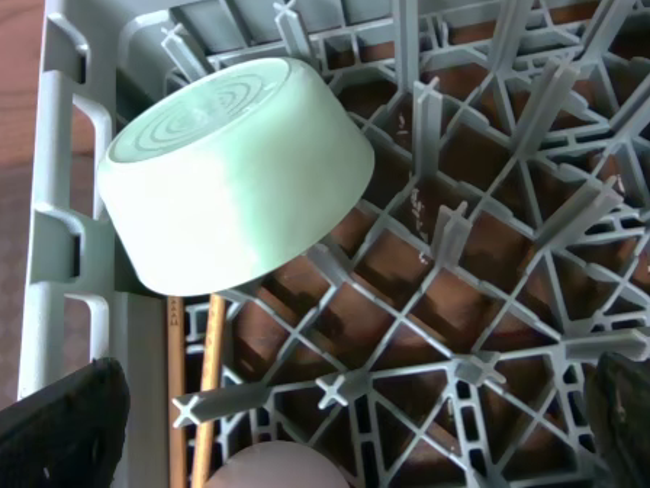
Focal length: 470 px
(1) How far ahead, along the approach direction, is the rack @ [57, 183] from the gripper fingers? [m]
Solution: 0.110
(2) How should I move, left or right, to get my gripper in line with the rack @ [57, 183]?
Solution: left
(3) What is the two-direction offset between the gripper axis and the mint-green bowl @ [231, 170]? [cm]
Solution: 4.1 left, then 2.1 up
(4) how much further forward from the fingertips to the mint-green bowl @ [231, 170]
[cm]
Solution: 8.3
